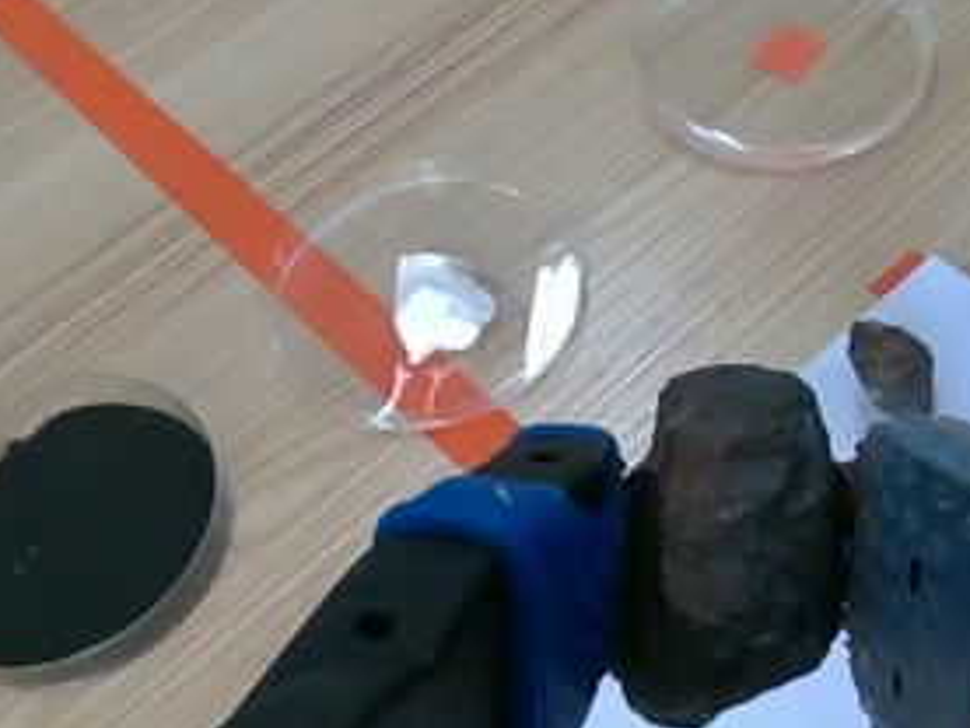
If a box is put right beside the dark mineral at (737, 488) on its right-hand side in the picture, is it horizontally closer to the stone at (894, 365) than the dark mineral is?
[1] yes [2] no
1
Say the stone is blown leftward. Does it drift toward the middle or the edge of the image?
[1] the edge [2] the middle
2
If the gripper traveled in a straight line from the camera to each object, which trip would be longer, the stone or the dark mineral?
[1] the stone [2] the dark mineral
1
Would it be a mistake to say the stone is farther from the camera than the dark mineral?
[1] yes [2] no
2
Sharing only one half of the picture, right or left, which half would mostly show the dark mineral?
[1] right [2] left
1
